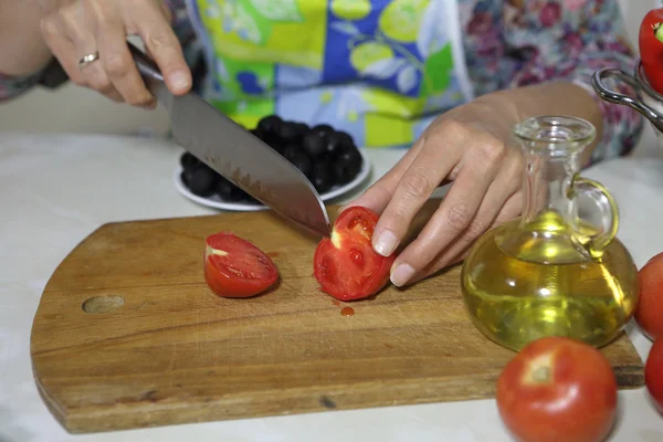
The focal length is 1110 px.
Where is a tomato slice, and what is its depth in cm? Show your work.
Location: (351, 258)
Opposite edges: (347, 300), (356, 207)
Span in the image = sqrt((356 - 347)^2 + (300 - 207)^2) = 93 px
Real span: about 6.7 cm
Depth = focal length * real span / span in the image = 1110 * 6.7 / 93 = 80.0 cm
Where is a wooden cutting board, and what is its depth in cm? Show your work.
Location: (248, 347)
Opposite edges: (35, 325), (641, 360)
Span in the image = sqrt((641 - 35)^2 + (360 - 325)^2) = 607 px
Real span: about 41.8 cm
Depth = focal length * real span / span in the image = 1110 * 41.8 / 607 = 76.4 cm
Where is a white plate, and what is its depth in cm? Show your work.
Location: (250, 208)
Opposite edges: (186, 197), (362, 181)
Span in the image = sqrt((362 - 186)^2 + (197 - 181)^2) = 177 px
Real span: about 15.6 cm
Depth = focal length * real span / span in the image = 1110 * 15.6 / 177 = 97.8 cm
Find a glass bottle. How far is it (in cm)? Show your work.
Location: (553, 251)
Opposite edges: (546, 335), (564, 116)
Span in the image = sqrt((564 - 546)^2 + (335 - 116)^2) = 220 px
Real span: about 14.2 cm
Depth = focal length * real span / span in the image = 1110 * 14.2 / 220 = 71.6 cm
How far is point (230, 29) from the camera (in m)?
1.088
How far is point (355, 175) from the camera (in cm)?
100.4
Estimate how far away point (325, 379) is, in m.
0.725
